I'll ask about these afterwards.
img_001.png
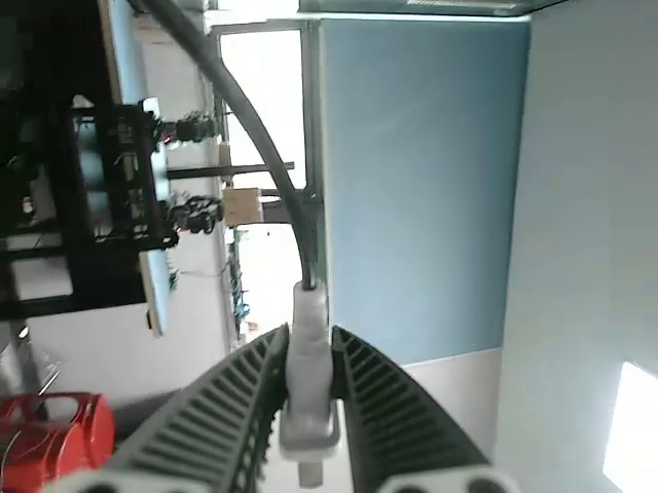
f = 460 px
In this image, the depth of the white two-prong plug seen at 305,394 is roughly 11 cm.
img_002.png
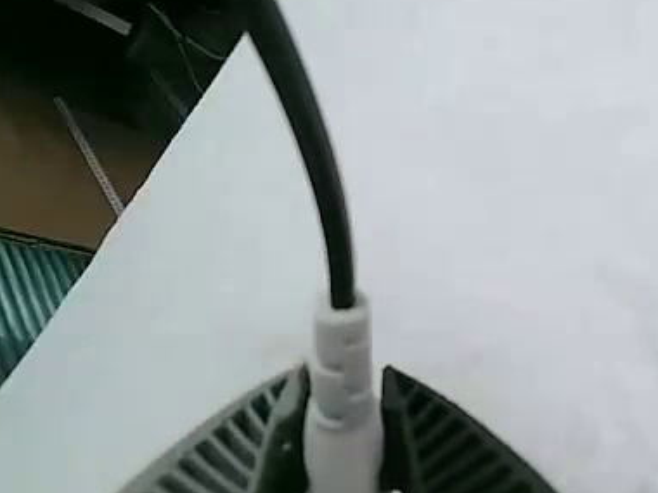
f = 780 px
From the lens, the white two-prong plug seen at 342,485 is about 12 cm away.
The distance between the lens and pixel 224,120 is 42 cm.
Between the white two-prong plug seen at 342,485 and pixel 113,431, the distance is 35 cm.
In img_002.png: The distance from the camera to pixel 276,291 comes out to 37 cm.
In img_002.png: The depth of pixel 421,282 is 32 cm.
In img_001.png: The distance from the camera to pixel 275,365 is 11 cm.
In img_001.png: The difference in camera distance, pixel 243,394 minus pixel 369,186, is -131 cm.
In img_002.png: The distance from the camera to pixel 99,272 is 48 cm.
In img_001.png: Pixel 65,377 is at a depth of 188 cm.
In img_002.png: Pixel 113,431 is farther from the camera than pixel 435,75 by 11 cm.
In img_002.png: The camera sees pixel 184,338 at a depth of 41 cm.
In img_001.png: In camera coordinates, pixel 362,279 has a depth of 150 cm.
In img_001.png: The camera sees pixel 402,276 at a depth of 153 cm.
